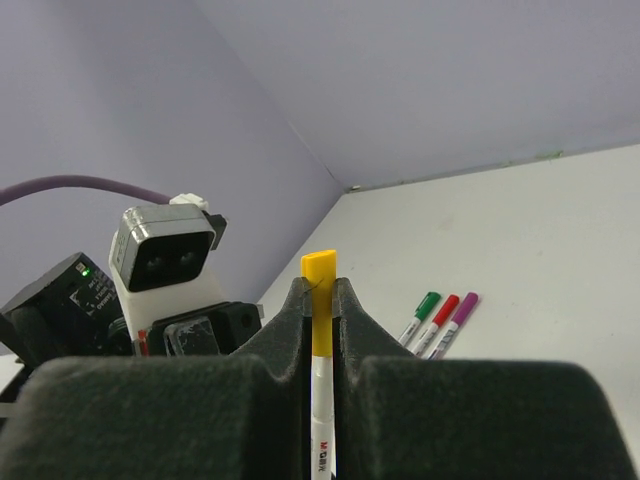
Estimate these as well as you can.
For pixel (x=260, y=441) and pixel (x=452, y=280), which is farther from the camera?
pixel (x=452, y=280)
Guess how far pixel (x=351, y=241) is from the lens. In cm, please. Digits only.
74.8
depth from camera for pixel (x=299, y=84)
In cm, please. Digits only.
78.4
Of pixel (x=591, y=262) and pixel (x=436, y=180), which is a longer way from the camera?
pixel (x=436, y=180)
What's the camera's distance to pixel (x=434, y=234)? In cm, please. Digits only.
59.0
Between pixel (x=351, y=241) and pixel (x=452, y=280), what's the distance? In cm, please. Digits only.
28.2
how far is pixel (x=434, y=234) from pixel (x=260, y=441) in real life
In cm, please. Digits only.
57.5
